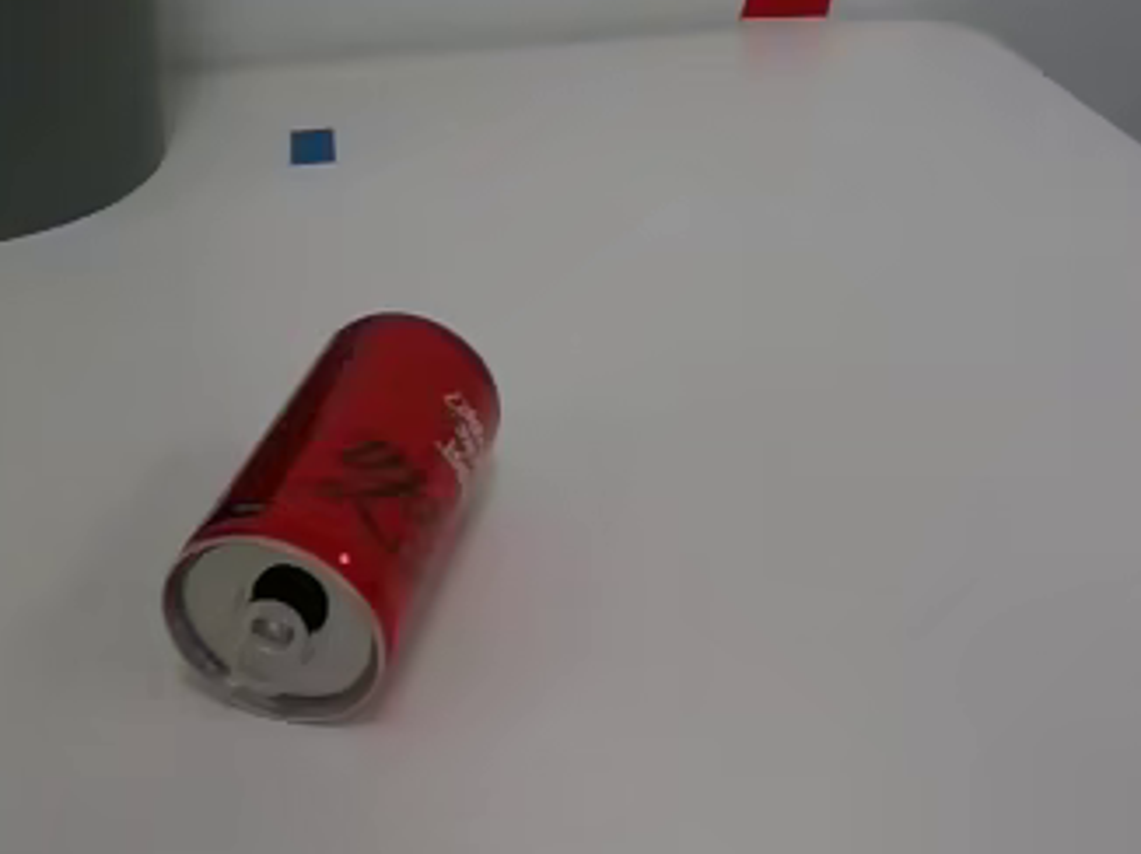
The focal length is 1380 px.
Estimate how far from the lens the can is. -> About 0.299 m.
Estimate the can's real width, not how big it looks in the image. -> About 0.052 m.
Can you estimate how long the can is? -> About 0.111 m.
